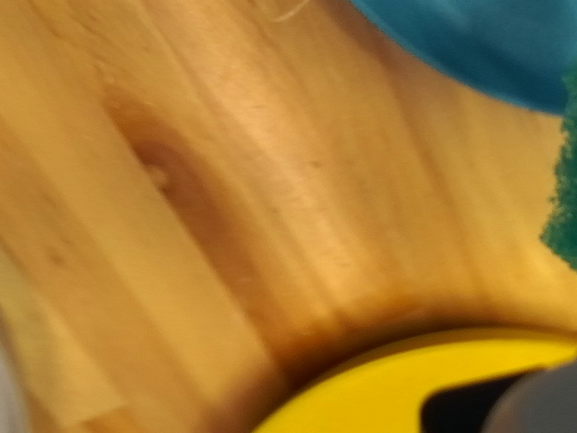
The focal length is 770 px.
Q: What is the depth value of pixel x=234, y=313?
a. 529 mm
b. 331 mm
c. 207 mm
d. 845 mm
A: b
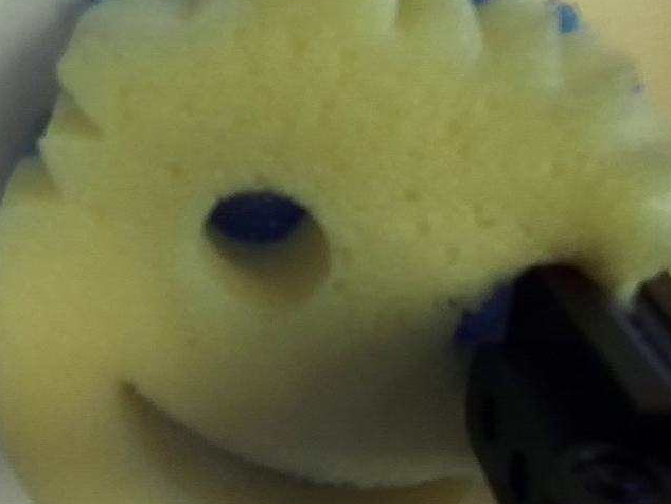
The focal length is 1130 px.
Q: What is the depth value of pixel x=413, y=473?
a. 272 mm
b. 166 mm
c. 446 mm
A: b
